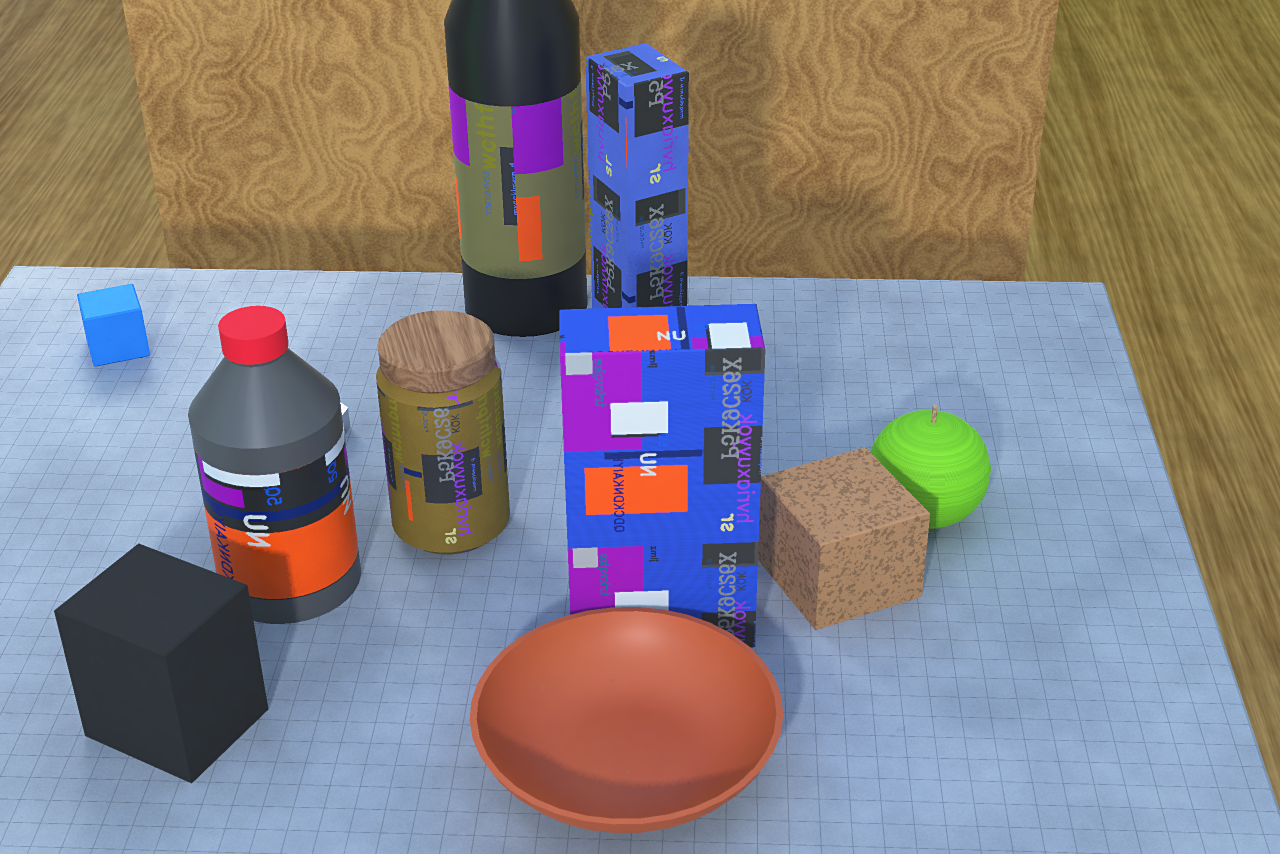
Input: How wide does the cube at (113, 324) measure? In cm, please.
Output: 3.4
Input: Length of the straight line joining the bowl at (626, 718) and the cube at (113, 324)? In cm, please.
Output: 43.3
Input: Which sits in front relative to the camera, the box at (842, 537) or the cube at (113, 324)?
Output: box
